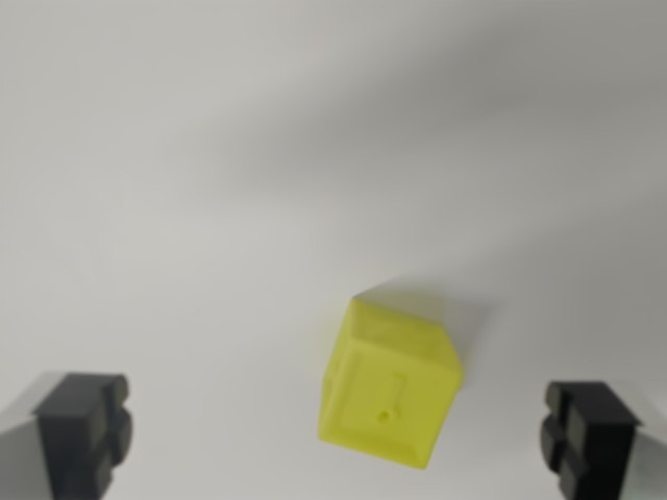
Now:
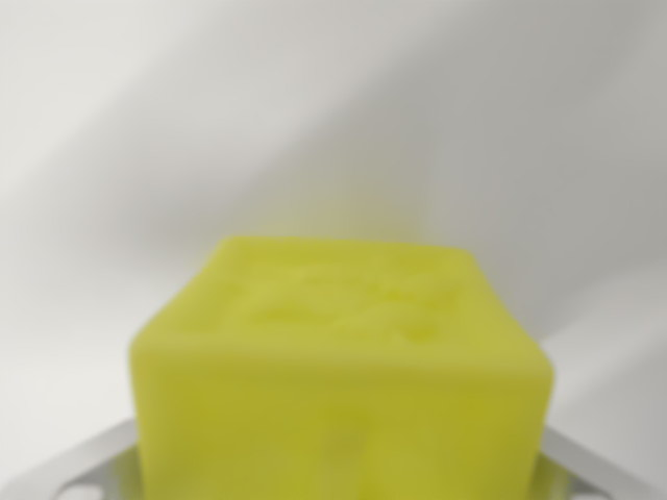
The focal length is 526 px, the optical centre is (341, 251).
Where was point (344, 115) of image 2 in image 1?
[407, 266]
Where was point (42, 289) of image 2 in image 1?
[246, 307]
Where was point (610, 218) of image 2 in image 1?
[511, 337]
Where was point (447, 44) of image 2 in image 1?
[459, 249]
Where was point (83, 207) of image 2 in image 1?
[279, 276]
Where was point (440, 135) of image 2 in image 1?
[446, 284]
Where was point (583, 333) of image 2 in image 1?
[488, 386]
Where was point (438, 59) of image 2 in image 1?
[453, 254]
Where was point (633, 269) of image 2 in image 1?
[517, 362]
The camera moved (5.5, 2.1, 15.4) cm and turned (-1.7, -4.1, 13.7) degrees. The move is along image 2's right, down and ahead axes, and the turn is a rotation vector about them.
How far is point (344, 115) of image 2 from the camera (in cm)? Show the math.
Match in image 1: (407, 266)
Lens distortion: small
Without the rotation = (407, 266) rotated by (1.7, 4.1, -13.7) degrees = (445, 230)
Disparity in y = 230 - 115 = 115 px
Pixels from centre = 230 - 251 = -21 px
Depth = (focal length * move down - pixels from centre * move ahead) / disparity = (526 * 2.1 - (-21) * 15.4) / 115 = (1104.6 - (-323.4)) / 115 = 1428 / 115 = 12.4 cm
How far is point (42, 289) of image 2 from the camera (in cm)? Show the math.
Match in image 1: (246, 307)
Lens distortion: small
Without the rotation = (246, 307) rotated by (1.7, 4.1, -13.7) degrees = (298, 307)
Disparity in x = 298 - 42 = 256 px
Pixels from centre = 298 - 341 = -43 px
Depth = (focal length * move right - pixels from centre * move ahead) / disparity = (526 * 5.5 - (-43) * 15.4) / 256 = (2893 - (-662.2)) / 256 = 3555.2 / 256 = 13.9 cm
